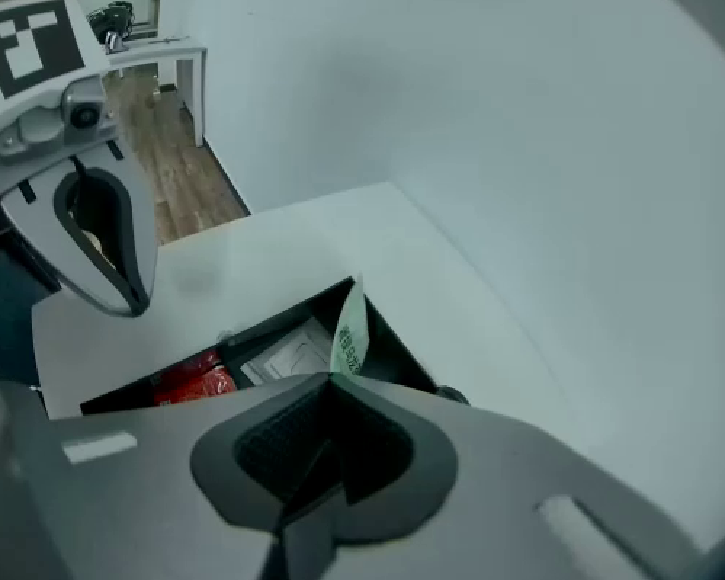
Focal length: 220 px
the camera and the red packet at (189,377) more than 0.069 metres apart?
Yes

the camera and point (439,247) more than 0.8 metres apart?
No

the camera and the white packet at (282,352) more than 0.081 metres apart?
Yes

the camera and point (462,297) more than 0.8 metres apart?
No

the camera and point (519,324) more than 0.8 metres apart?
No

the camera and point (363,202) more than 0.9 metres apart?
No

